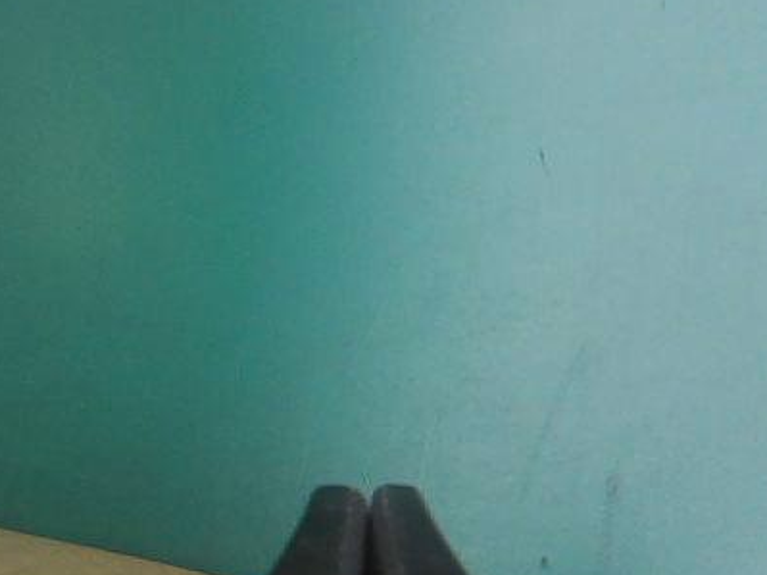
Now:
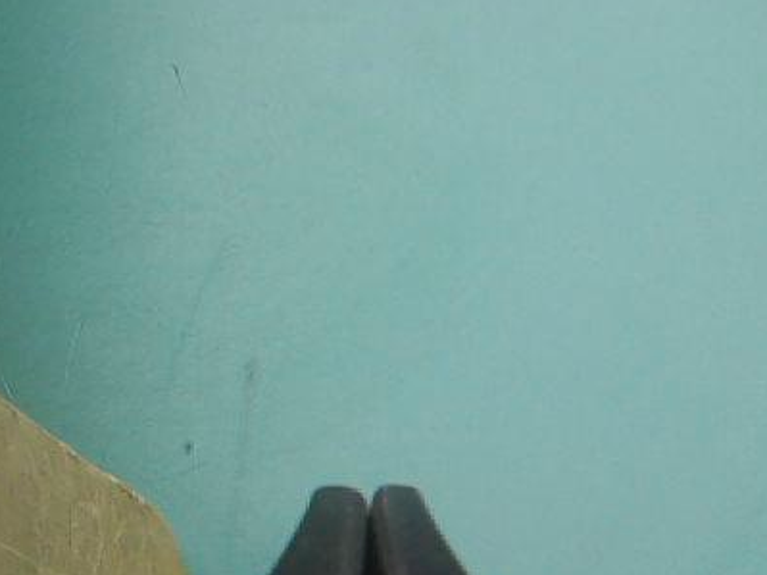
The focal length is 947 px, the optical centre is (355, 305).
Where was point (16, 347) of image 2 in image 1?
[377, 436]
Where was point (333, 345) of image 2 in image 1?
[706, 465]
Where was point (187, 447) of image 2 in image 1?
[543, 560]
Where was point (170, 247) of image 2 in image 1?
[529, 343]
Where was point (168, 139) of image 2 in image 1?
[531, 228]
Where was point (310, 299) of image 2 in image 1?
[680, 411]
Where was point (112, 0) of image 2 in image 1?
[479, 81]
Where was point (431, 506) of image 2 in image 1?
out of view
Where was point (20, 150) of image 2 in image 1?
[385, 237]
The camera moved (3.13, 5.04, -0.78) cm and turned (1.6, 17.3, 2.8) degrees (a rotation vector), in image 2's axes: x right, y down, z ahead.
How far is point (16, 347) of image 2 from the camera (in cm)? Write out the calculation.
In image 1: (377, 436)
Lens distortion: small
Without the rotation = (377, 436) rotated by (-1.6, -17.3, -2.8) degrees = (91, 475)
Shift in y = 475 - 347 = 128 px
Pixels from centre = 475 - 305 = 170 px
Depth = (focal length * move down - pixels from centre * move ahead) / shift = (947 * 5.04 - 170 * (-0.78)) / 128 = (4772.88 - (-132.6)) / 128 = 4905.48 / 128 = 38.3 cm
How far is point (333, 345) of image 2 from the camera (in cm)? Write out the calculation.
In image 1: (706, 465)
Lens distortion: small
Without the rotation = (706, 465) rotated by (-1.6, -17.3, -2.8) degrees = (414, 472)
Shift in y = 472 - 345 = 127 px
Pixels from centre = 472 - 305 = 167 px
Depth = (focal length * move down - pixels from centre * move ahead) / shift = (947 * 5.04 - 167 * (-0.78)) / 127 = (4772.88 - (-130.26)) / 127 = 4903.14 / 127 = 38.6 cm
